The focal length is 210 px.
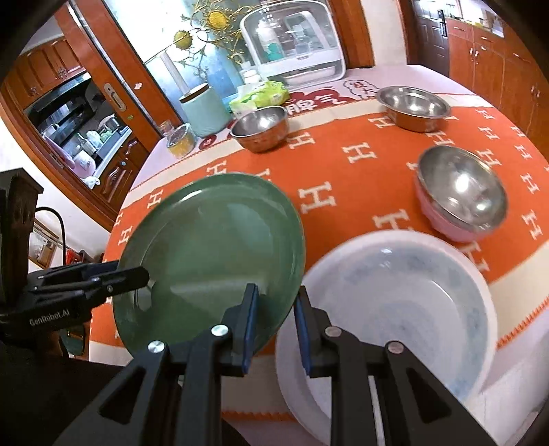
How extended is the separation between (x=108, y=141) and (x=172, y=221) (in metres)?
1.740

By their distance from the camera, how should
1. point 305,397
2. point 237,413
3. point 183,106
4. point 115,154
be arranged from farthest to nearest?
point 115,154 → point 183,106 → point 237,413 → point 305,397

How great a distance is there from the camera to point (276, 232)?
0.139 m

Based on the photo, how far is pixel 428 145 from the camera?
260 millimetres

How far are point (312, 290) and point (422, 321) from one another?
0.382 feet

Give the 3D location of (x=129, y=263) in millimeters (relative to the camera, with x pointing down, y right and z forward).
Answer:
(28, -146, 172)

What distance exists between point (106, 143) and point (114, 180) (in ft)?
1.163

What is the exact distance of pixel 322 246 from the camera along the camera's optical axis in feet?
0.777

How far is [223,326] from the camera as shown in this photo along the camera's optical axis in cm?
8.0

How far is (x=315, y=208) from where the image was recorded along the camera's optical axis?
0.880 feet

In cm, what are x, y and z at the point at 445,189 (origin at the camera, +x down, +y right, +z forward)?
(-5.3, 19.1, 17.5)

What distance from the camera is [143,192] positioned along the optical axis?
1.583 ft

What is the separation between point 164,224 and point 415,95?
50.0 cm

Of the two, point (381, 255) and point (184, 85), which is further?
point (184, 85)

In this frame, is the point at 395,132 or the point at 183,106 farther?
the point at 183,106

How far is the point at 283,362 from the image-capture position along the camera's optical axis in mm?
166

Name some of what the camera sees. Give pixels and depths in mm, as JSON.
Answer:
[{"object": "white plate", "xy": [412, 301], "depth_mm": 164}]

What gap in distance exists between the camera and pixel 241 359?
0.214ft
